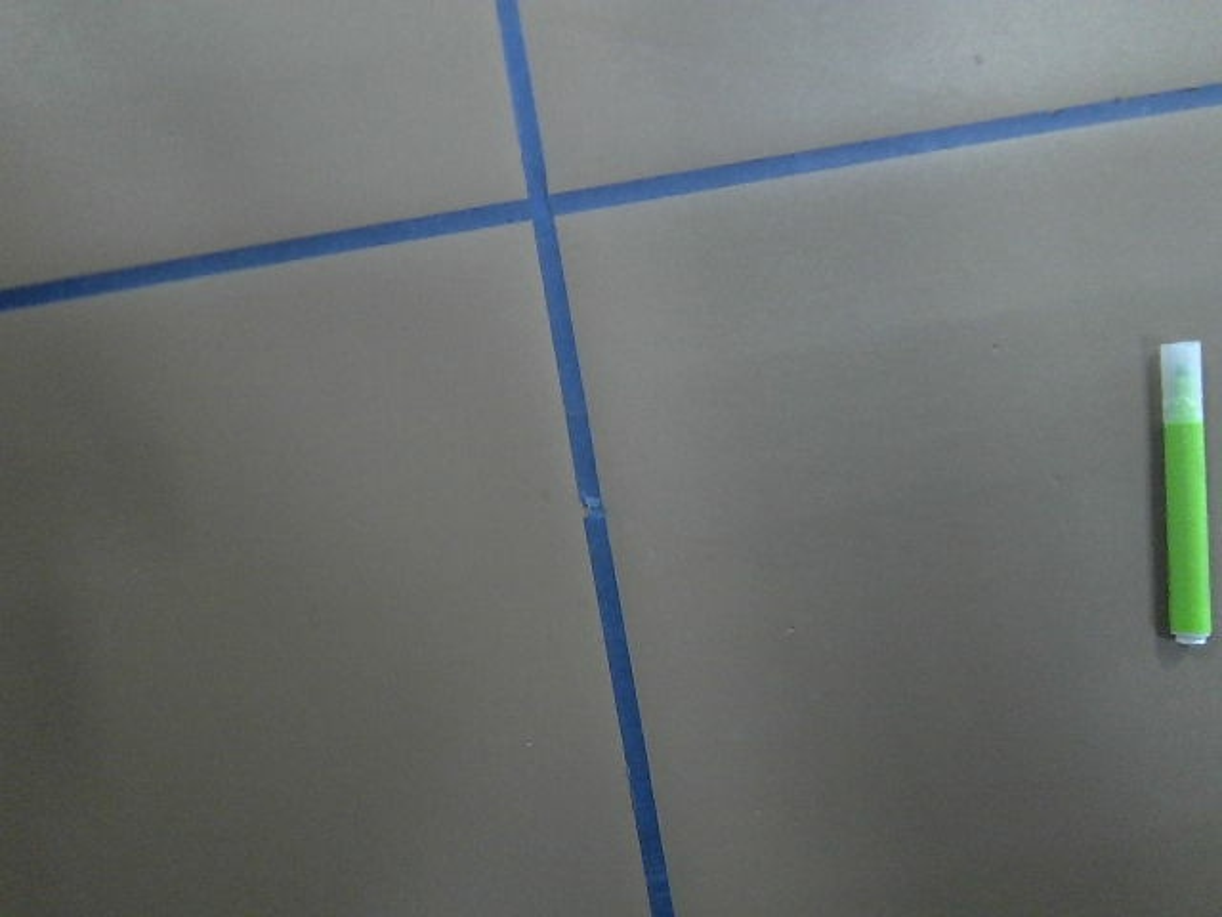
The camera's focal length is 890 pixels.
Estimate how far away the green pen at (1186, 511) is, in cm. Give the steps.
True size ≈ 13.9 cm
Edges: (1180, 343), (1191, 645)
Size in pixels = sqrt((1191 - 1180)^2 + (645 - 343)^2) = 302 px
Depth = focal length * true size / size in pixels = 890 * 13.9 / 302 = 41.0 cm
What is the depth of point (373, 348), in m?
0.41
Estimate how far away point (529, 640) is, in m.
0.41
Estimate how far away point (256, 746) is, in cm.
40.4
